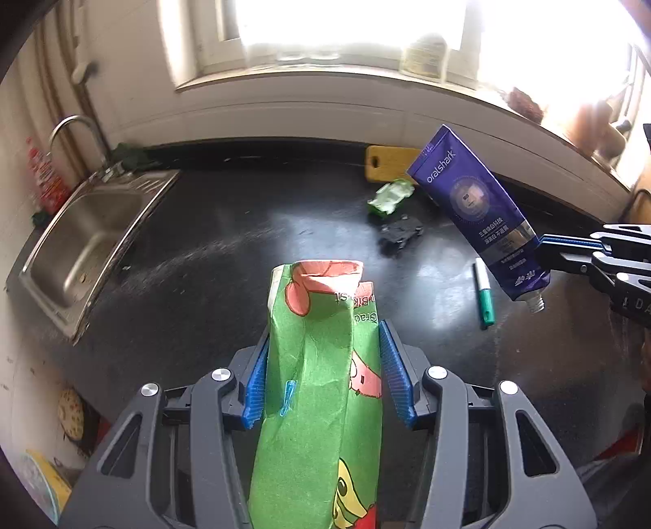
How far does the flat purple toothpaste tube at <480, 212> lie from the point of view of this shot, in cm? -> roughly 15.0 cm
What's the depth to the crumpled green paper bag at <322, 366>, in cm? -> roughly 7.4 cm
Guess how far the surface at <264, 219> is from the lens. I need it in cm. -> roughly 34.8 cm
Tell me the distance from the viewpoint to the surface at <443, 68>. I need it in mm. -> roughly 286 mm
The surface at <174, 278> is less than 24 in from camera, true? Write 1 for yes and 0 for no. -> 1
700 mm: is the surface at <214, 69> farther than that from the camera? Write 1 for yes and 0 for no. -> 0
